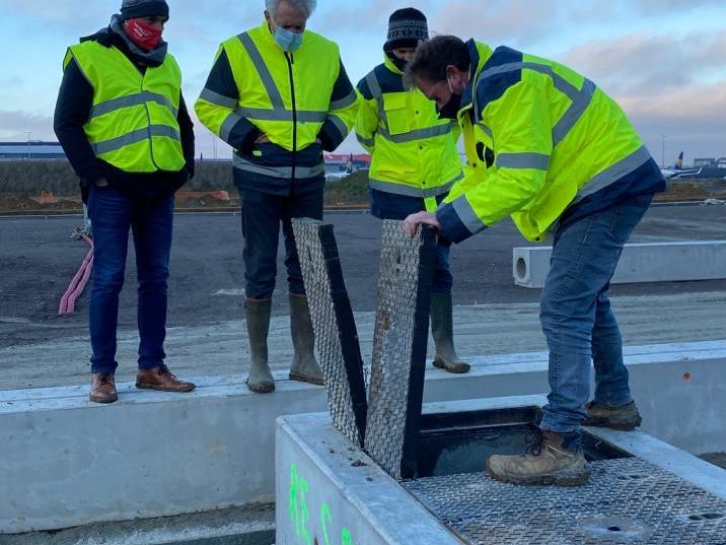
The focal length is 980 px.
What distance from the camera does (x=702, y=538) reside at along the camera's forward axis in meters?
3.15

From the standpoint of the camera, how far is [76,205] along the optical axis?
42.7 metres

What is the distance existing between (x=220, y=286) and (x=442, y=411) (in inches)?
364

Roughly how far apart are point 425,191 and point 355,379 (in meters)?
1.70

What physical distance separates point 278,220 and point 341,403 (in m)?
1.51

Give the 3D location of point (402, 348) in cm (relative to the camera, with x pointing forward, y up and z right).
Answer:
(396, -31, 16)

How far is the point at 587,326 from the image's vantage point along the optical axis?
4.03 metres

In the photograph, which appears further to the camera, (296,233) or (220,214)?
(220,214)

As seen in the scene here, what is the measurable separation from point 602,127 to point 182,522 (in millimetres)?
3052

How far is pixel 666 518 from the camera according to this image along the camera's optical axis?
11.1 ft

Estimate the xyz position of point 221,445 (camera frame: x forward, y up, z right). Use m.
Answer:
(5.35, -0.93, -0.76)

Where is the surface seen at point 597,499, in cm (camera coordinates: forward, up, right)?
(365, -86, 89)

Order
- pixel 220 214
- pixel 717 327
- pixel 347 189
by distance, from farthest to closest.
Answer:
1. pixel 347 189
2. pixel 220 214
3. pixel 717 327

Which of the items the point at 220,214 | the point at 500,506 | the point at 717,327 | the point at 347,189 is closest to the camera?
the point at 500,506

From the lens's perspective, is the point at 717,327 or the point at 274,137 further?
the point at 717,327

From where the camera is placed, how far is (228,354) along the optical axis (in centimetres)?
895

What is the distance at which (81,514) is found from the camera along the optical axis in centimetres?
519

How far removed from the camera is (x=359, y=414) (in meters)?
4.33

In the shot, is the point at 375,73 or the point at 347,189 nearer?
the point at 375,73

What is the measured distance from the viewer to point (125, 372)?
793cm

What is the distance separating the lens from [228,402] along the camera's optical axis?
5.34 meters

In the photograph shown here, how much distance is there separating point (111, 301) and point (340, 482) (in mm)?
2068

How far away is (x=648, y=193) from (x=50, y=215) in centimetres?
3274
